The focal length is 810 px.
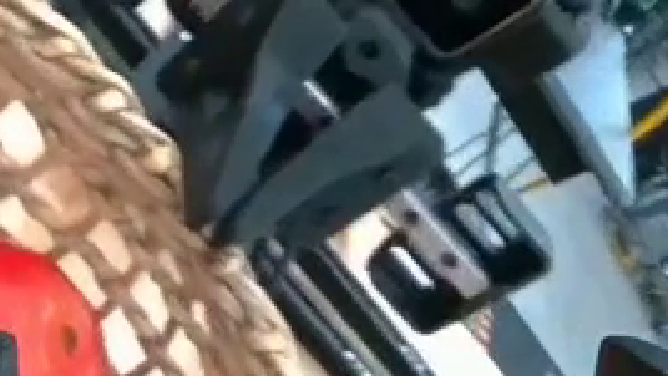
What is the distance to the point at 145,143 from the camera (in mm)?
212

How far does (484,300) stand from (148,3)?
16.0 centimetres

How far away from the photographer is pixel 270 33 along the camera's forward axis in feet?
0.745

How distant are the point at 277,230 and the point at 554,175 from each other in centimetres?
66.2

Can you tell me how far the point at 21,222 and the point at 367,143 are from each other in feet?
0.364

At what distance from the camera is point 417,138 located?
24.4cm

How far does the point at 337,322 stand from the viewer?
1.844 feet

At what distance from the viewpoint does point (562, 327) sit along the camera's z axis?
3.483m

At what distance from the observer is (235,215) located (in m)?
0.200

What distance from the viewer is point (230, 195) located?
0.661 feet

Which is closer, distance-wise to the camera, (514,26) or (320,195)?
(320,195)

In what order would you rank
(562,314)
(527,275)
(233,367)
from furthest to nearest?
1. (562,314)
2. (527,275)
3. (233,367)

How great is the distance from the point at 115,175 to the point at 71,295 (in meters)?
0.036

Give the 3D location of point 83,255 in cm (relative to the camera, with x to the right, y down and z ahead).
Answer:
(-7.9, 2.1, 24.6)

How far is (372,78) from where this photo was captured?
24.8cm

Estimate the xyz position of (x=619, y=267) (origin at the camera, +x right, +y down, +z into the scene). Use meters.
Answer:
(1.538, 0.441, 4.567)

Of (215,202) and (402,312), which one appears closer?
(215,202)

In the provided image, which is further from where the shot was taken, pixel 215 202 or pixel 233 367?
pixel 233 367

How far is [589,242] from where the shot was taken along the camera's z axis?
4284mm

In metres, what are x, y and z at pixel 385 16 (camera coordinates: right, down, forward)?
(0.015, -0.052, 0.252)

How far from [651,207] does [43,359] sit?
5.228 meters

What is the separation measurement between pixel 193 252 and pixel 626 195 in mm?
676

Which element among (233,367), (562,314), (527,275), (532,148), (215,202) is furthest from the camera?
(562,314)
